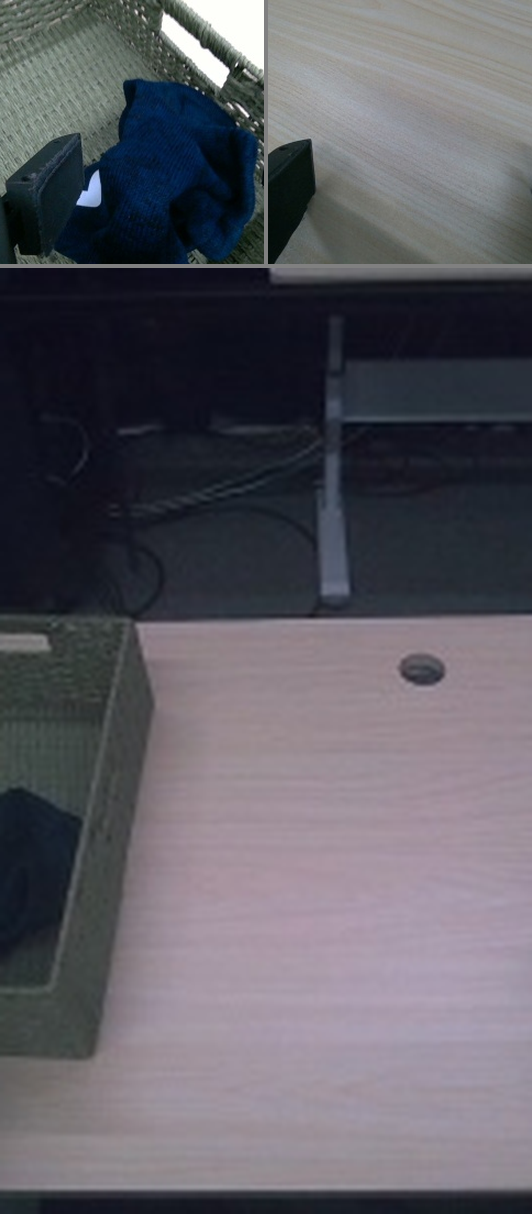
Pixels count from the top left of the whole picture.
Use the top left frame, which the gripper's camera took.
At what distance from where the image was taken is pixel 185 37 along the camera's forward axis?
12.17 inches

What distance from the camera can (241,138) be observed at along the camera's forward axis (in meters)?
0.129

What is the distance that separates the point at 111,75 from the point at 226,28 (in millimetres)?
170

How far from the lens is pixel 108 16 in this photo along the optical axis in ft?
1.015

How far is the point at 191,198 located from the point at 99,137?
14.1 centimetres

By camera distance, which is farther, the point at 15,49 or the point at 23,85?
the point at 15,49

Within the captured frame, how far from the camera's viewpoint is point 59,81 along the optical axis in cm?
28.8

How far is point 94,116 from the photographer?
267mm

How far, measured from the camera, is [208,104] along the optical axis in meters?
0.195

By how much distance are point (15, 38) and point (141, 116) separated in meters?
0.245

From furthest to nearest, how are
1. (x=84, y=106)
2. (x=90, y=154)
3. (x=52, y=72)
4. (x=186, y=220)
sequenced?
(x=52, y=72) > (x=84, y=106) > (x=90, y=154) > (x=186, y=220)

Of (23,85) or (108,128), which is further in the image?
(23,85)

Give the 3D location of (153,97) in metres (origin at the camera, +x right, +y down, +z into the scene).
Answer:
(0.015, -0.023, 0.159)

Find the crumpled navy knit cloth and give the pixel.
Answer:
(178,176)

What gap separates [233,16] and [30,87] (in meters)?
0.282

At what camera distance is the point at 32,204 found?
67 millimetres

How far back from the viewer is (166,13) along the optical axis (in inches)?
7.37

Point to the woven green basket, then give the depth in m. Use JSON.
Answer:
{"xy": [260, 94], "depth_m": 0.152}

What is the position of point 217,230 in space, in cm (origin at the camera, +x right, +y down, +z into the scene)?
(5.3, 6.1, 14.3)
